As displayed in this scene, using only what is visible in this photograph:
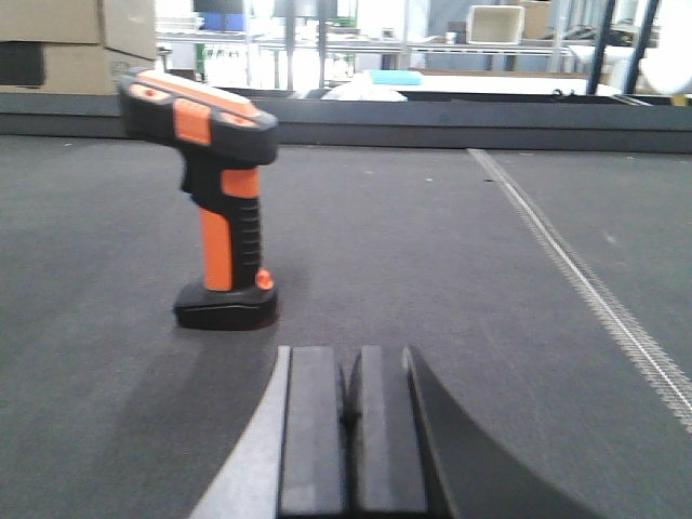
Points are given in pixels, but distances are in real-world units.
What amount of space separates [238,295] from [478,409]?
0.187 m

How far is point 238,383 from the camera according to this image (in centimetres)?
35.5

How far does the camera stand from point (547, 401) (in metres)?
0.344

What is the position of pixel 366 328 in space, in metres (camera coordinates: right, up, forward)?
(0.016, -0.068, 0.419)

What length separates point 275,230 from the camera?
60.7cm

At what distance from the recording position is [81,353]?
385 mm

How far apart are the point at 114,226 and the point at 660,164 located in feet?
2.724

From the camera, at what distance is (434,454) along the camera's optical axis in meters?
0.079

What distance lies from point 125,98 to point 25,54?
0.813 m

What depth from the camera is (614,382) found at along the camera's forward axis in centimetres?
36.3

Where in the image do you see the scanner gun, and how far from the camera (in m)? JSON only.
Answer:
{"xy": [217, 199], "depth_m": 0.376}

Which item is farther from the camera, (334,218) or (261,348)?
(334,218)

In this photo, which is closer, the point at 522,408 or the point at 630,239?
the point at 522,408

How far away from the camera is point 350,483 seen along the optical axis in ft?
0.258

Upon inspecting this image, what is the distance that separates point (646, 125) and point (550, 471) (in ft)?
2.773

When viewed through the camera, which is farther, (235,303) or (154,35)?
(154,35)

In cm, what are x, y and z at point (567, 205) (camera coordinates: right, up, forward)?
(28.7, 4.5, 69.8)

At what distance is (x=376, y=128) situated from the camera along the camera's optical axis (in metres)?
0.976
